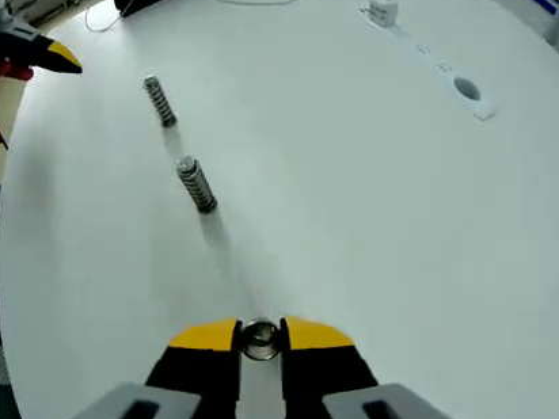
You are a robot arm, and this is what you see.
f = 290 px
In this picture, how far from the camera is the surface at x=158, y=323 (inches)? 7.1 in
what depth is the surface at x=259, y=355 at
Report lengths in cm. 10.1 cm
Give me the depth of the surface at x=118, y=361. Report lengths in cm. 16.5 cm
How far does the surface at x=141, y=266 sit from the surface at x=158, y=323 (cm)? 4.6 cm
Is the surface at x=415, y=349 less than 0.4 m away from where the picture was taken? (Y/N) Y
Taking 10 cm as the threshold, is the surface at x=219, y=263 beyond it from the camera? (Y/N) Y
